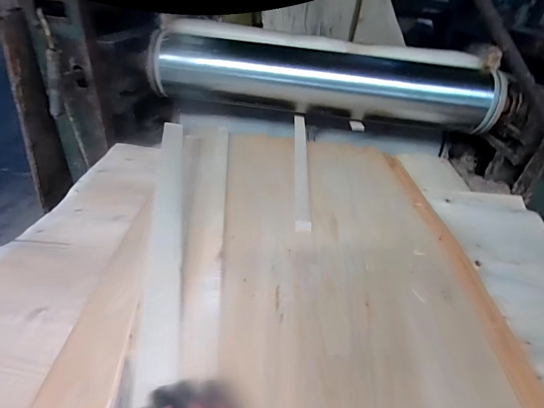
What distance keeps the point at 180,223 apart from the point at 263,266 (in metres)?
0.191

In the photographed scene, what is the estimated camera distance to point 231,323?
1.604 feet

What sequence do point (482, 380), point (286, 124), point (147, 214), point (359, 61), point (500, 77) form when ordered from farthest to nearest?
point (286, 124) → point (359, 61) → point (500, 77) → point (147, 214) → point (482, 380)

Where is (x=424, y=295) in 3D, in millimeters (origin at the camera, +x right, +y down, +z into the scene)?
(258, 155, 553)

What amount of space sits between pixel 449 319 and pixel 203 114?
1196 mm

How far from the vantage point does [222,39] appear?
1137 millimetres

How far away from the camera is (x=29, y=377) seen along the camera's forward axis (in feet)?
1.557

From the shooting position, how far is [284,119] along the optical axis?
54.12 inches

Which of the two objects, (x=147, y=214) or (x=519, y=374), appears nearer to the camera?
(x=519, y=374)

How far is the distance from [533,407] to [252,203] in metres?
0.565

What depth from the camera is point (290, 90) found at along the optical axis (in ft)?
3.825

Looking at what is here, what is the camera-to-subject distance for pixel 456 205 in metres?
0.906

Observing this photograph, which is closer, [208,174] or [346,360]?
[346,360]

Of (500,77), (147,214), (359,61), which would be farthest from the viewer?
(359,61)

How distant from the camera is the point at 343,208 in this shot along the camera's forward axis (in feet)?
2.441

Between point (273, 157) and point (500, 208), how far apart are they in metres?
0.629

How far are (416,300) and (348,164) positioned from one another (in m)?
0.474

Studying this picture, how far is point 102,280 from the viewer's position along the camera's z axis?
1.786ft

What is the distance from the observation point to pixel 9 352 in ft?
1.675

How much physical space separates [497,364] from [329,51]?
106.4 centimetres

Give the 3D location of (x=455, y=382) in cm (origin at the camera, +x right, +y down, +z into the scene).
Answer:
(25.0, 24.3, 44.5)

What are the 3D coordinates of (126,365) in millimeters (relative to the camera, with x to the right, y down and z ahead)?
(-191, 212, 427)

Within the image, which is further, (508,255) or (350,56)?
(350,56)
